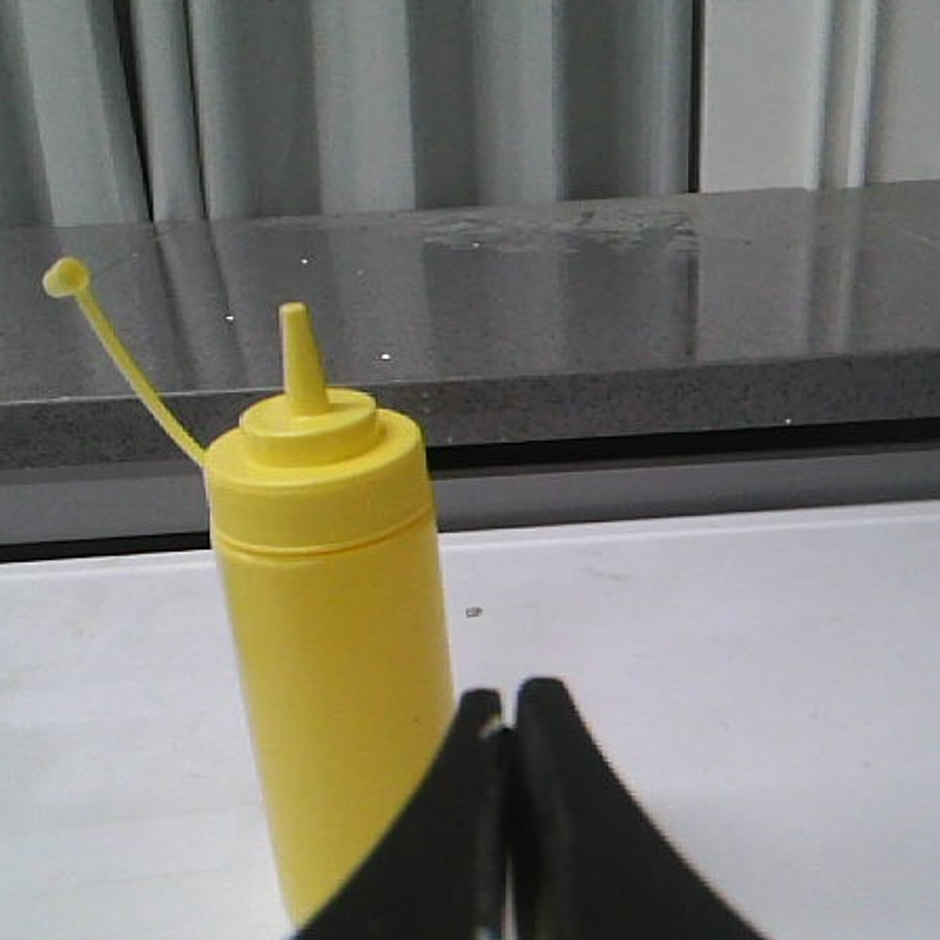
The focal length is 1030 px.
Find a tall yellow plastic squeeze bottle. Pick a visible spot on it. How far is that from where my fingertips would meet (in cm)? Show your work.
Where the fingertips would meet: at (538, 763), depth ≈ 11.7 cm
Tall yellow plastic squeeze bottle: at (324, 540), depth ≈ 27.5 cm
Ahead = object depth - fingertip depth = 27.5 - 11.7 = 15.8 cm
Right of the fingertips ≈ -5.3 cm
Down from the fingertips ≈ -1.6 cm
Distance = √(ahead² + right² + down²) = √(15.8² + (-5.3)² + (-1.6)²) = 16.7 cm
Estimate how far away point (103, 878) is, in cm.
36.9
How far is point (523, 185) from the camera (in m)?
1.154
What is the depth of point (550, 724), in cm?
10.1
